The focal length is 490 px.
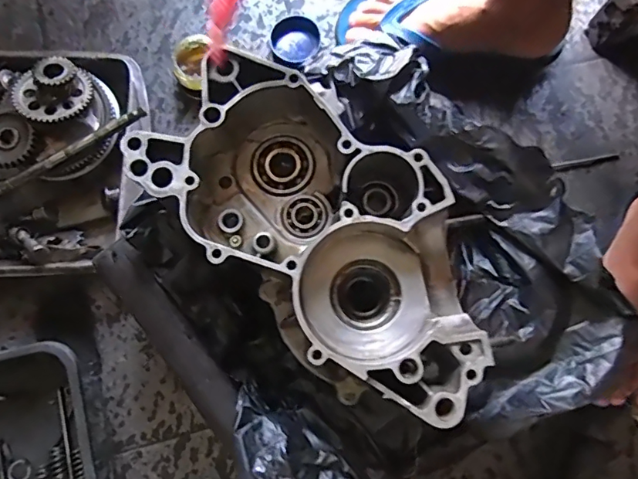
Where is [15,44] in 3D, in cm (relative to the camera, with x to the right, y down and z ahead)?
(-36.3, -23.3, 58.1)

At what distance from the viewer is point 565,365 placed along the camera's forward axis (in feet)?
1.264

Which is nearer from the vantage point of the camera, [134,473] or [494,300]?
[494,300]

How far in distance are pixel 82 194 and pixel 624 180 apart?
2.025 feet

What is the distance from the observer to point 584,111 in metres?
0.577

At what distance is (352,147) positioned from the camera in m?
0.344

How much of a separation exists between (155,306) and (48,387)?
0.213 m

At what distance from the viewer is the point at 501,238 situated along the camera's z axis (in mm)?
399

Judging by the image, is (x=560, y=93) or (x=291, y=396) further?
(x=560, y=93)

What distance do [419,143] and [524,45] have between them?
0.230 metres

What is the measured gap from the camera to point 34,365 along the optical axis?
0.510m

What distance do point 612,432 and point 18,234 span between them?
65.1 centimetres

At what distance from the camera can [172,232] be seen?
0.395 meters

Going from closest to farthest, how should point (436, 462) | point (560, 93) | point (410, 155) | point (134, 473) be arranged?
1. point (410, 155)
2. point (436, 462)
3. point (134, 473)
4. point (560, 93)

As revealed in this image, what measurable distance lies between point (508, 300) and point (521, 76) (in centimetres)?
32.1

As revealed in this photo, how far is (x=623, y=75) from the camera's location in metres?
0.583

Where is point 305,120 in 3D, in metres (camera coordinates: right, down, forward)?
(-0.011, -0.098, 0.398)

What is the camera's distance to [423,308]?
34.8 centimetres

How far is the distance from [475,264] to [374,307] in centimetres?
10.8

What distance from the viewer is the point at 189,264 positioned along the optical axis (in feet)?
1.290

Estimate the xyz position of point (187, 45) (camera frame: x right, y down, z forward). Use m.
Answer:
(-0.151, -0.222, 0.556)

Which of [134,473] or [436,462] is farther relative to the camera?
[134,473]

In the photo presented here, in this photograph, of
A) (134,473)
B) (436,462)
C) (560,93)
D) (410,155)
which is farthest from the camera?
(560,93)
